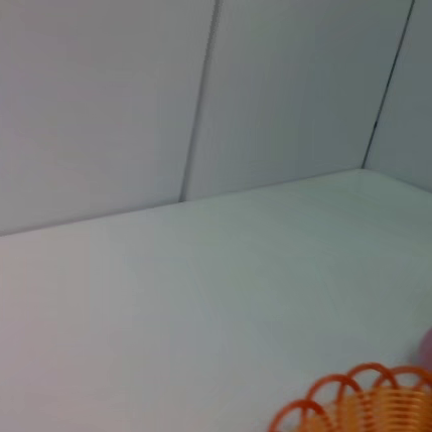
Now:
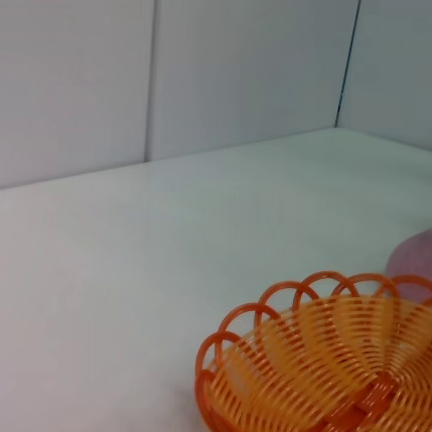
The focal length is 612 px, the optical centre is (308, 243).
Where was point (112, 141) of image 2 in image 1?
[153, 183]
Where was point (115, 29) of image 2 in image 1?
[168, 79]
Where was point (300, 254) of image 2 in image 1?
[332, 319]
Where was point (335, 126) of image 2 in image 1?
[363, 167]
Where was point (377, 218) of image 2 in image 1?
[405, 279]
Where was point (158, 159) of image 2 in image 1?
[193, 199]
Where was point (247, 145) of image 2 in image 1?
[278, 186]
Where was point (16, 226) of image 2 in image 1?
[59, 271]
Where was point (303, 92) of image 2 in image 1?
[337, 135]
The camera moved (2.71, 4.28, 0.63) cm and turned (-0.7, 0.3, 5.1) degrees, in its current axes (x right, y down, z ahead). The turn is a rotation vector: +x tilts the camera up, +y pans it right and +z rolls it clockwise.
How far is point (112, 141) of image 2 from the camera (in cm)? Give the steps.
Match in image 1: (153, 183)
Lens distortion: small
Corrected for the turn = (153, 183) rotated by (0.7, -0.3, -5.1) degrees = (144, 190)
Parallax in y = 190 - 141 = 49 px
Pixels from centre = 190 - 243 = -53 px
Depth = (focal length · move down - pixels from centre · move ahead) / parallax = (612 · 4.28 - (-53) · 0.63) / 49 = (2619.36 - (-33.39)) / 49 = 2652.75 / 49 = 54.1 cm
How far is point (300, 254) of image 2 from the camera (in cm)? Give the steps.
Match in image 1: (332, 319)
Lens distortion: small
Corrected for the turn = (332, 319) rotated by (0.7, -0.3, -5.1) degrees = (335, 309)
Parallax in y = 309 - 254 = 55 px
Pixels from centre = 309 - 243 = 66 px
Depth = (focal length · move down - pixels from centre · move ahead) / parallax = (612 · 4.28 - 66 · 0.63) / 55 = (2619.36 - 41.58) / 55 = 2577.78 / 55 = 46.9 cm
